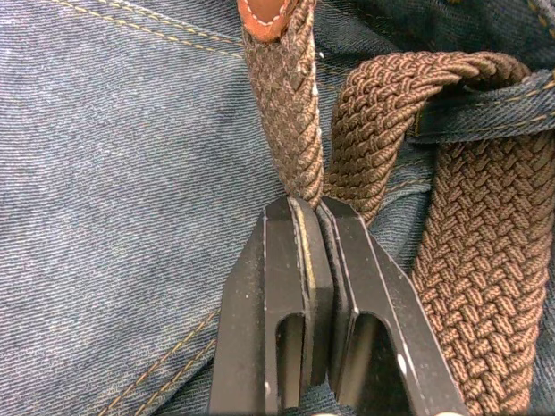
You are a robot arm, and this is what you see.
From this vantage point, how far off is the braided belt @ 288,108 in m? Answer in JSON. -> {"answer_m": 0.079}
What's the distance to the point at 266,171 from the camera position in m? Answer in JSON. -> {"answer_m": 0.118}
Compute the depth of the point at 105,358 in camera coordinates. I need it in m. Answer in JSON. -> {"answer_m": 0.094}
